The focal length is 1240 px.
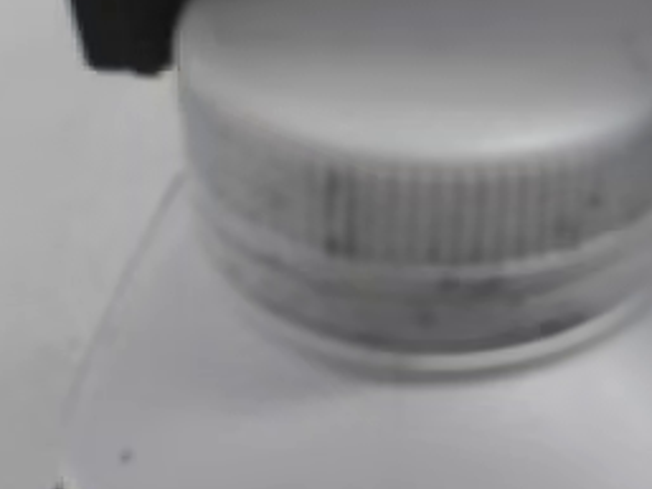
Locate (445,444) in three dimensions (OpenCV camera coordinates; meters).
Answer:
(0.008, 0.013, 0.083)

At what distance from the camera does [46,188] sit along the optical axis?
25.7cm

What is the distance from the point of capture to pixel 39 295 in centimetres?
23.0

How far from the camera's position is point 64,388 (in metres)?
0.210

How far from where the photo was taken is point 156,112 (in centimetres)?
27.9

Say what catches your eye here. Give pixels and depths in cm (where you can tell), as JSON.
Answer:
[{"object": "white ribbed cap", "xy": [437, 57]}, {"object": "bottle", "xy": [417, 487], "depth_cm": 8.3}]

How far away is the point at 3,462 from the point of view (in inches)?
7.79

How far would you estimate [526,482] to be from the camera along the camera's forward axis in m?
0.083

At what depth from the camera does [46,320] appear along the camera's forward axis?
22.4cm

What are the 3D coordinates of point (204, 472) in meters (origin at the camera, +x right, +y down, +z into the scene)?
(-0.008, 0.016, 0.087)

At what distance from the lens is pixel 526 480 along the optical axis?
8.3 centimetres
